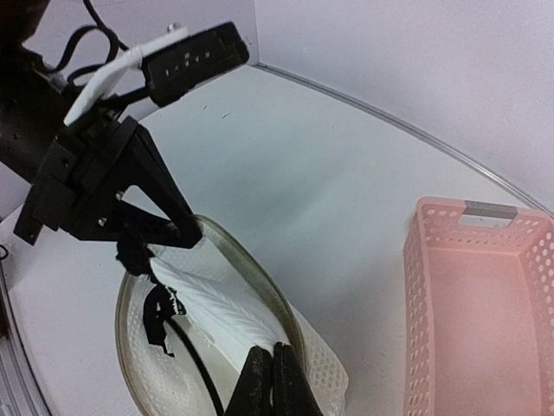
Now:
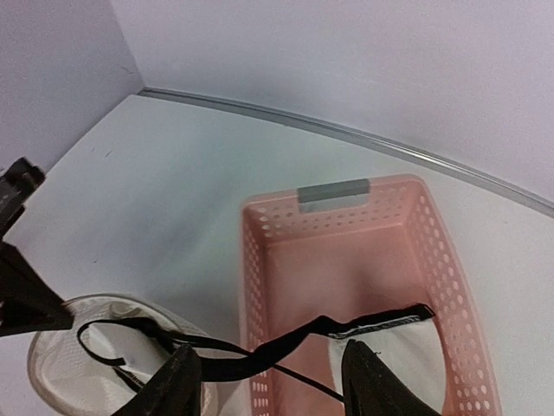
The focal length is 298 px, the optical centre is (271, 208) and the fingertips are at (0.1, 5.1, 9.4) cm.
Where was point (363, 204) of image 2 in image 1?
[503, 228]
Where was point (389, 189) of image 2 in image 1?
[527, 220]
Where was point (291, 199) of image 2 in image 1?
[458, 208]
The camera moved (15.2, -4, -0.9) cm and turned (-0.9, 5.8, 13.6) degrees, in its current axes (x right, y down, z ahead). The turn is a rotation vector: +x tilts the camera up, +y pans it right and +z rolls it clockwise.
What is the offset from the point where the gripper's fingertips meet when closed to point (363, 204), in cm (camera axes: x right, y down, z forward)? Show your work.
In image 1: (503, 228)
Lens distortion: too large to triangulate
Depth ≈ 32.9 cm
Right of the camera ≈ 10.5 cm
Down from the camera ≈ -0.5 cm
Offset = (right, down, depth) - fingertips = (10.5, -0.5, 32.9) - (0.1, 5.1, 9.4) = (10.4, -5.6, 23.5) cm
Between the fingers? no
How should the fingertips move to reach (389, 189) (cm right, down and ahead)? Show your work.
In image 1: (527, 220)
Lens distortion: too large to triangulate
Depth ≈ 31.2 cm
Right of the camera ≈ 13.2 cm
Down from the camera ≈ -2.2 cm
Offset = (right, down, depth) - fingertips = (13.2, -2.2, 31.2) - (0.1, 5.1, 9.4) = (13.1, -7.3, 21.8) cm
Between the fingers? no
